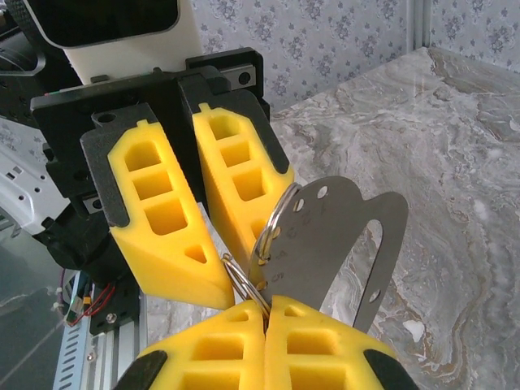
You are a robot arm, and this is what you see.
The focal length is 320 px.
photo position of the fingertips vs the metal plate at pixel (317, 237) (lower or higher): lower
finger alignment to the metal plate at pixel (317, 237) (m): 0.018 right; 0.013 up
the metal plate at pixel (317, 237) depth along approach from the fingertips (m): 0.023
